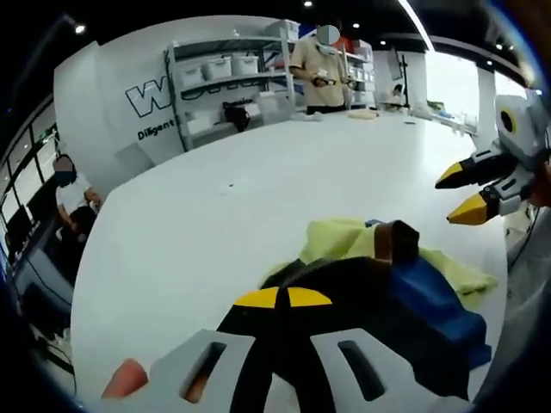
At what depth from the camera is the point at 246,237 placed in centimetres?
26.9

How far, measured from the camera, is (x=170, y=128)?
6.324ft

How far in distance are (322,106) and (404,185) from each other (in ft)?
4.166

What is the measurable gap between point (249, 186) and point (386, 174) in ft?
1.056

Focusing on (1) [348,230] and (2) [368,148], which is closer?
(1) [348,230]

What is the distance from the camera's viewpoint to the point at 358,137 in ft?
2.135

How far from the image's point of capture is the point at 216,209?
1.119 feet

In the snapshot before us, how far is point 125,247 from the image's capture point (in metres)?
0.273

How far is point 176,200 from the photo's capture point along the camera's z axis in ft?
1.324

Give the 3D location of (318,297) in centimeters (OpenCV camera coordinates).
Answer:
(2.1, 4.9, 8.8)

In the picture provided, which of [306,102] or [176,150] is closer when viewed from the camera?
[306,102]

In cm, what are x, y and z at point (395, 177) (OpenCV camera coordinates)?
(26.7, -6.7, 35.8)

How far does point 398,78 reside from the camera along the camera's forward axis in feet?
4.427

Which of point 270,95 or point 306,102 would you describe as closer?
point 306,102

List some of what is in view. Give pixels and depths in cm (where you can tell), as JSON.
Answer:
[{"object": "white table", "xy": [215, 224], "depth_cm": 30.4}, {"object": "garment", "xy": [379, 292]}]

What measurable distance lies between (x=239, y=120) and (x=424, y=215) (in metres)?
2.105

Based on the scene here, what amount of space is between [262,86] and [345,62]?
68.14 inches

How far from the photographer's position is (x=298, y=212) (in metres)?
0.302
